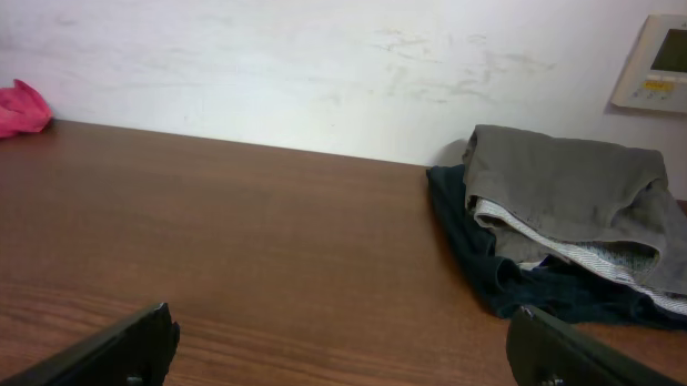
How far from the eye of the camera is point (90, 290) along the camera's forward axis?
317 millimetres

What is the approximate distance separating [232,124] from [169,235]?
0.940ft

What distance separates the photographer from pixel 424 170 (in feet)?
1.971

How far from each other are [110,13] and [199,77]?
16.2 centimetres

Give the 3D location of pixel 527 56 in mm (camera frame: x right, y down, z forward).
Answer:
(266, -198, 517)

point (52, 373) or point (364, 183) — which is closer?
point (52, 373)

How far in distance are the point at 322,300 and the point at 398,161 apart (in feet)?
1.146

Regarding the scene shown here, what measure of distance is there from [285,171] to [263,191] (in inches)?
2.70

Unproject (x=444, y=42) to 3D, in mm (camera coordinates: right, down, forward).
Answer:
(147, -220, 523)

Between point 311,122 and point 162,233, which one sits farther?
point 311,122

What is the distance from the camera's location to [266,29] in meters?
0.544

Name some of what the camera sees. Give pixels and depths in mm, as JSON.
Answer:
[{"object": "small white control panel", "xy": [665, 63], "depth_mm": 490}]

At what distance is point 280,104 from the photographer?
23.61 inches

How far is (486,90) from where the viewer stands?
547mm

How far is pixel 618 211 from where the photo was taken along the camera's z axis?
1.233 feet

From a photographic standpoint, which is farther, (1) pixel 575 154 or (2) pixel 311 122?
(2) pixel 311 122

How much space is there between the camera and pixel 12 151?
1.764 feet

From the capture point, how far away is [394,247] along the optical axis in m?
0.410
